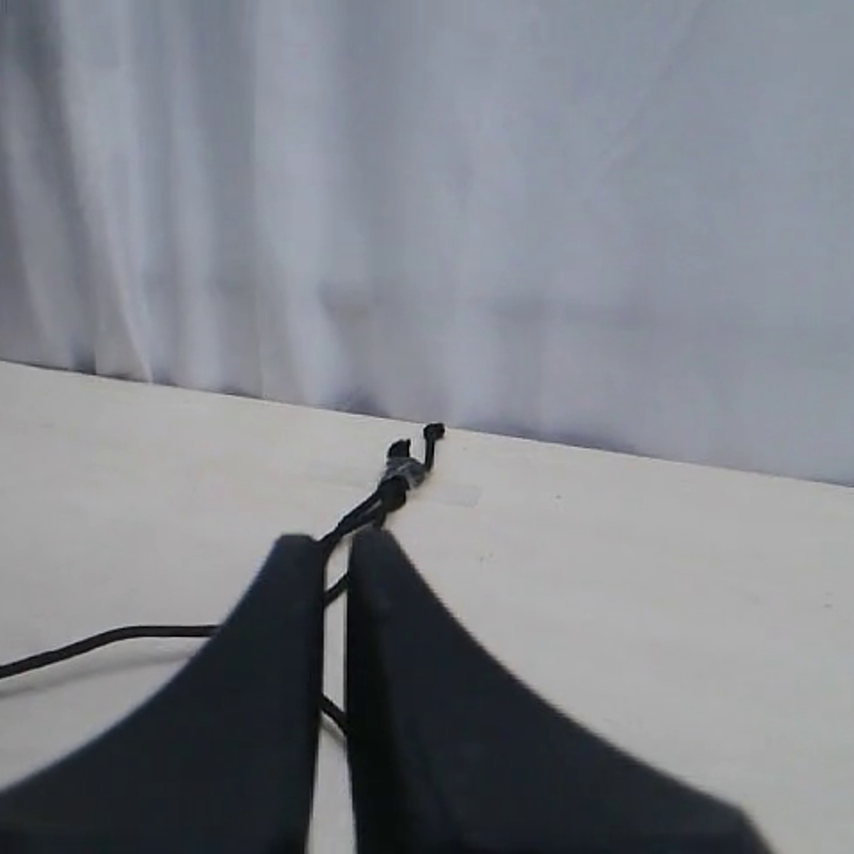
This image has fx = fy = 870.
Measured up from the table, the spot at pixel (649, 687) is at 0.0 inches.
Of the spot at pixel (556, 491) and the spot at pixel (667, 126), the spot at pixel (667, 126) is higher.
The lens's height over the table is 12.4 inches.
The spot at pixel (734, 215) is 7.7 inches above the table.
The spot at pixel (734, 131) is 10.0 inches above the table.
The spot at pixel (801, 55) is 11.8 inches above the table.
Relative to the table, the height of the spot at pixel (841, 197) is 8.3 inches.
